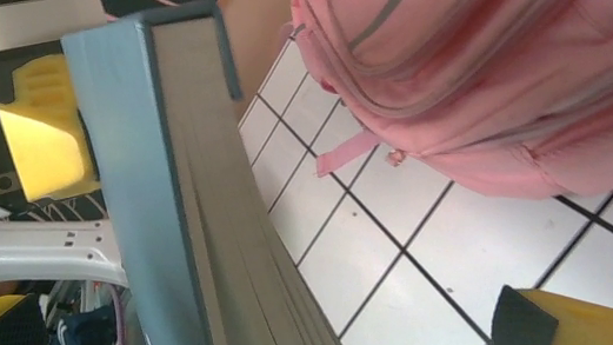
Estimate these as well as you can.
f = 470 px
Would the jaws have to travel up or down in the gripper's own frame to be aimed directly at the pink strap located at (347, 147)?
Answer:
down
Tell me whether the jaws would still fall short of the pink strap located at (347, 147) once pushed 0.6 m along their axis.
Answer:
no
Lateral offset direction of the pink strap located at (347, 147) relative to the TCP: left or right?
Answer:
right
